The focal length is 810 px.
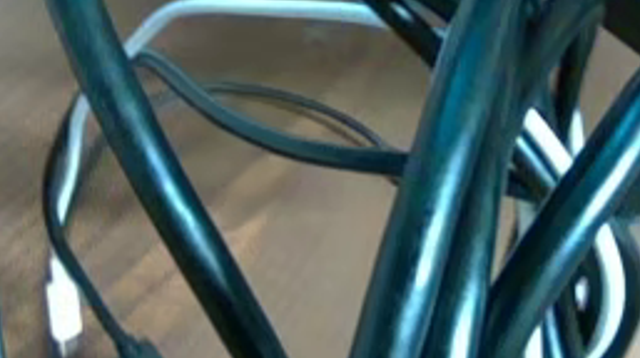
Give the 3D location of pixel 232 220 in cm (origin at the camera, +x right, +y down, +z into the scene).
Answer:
(-4.0, 1.9, 37.5)

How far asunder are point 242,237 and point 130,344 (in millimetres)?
76

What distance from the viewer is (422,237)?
7.1 centimetres

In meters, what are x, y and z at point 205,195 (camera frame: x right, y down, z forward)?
(-0.053, 0.008, 0.377)

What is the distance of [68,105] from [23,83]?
0.02 metres

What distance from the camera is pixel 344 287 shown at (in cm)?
37.4

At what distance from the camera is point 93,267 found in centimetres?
34.0

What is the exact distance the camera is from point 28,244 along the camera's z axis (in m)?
0.34

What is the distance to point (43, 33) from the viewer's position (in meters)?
0.40

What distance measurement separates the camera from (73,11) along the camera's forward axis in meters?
0.09

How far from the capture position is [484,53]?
0.255ft

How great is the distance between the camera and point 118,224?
0.35 metres

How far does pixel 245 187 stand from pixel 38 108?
101mm

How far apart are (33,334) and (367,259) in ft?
0.50

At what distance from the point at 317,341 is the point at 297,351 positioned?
0.01 metres

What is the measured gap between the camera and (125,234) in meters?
0.35

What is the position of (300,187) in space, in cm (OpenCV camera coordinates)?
(-0.9, 0.4, 39.8)
